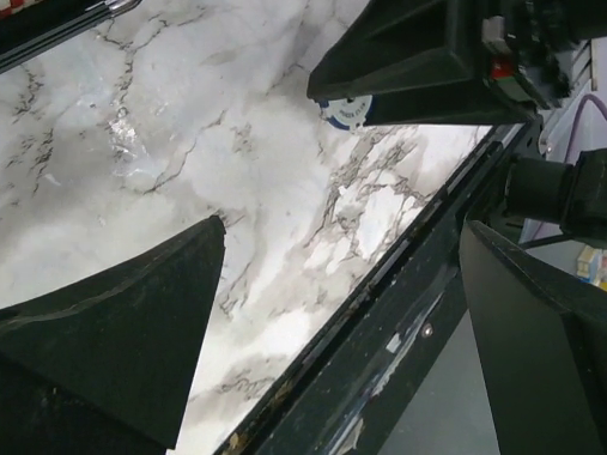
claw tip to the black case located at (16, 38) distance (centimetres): 10.9
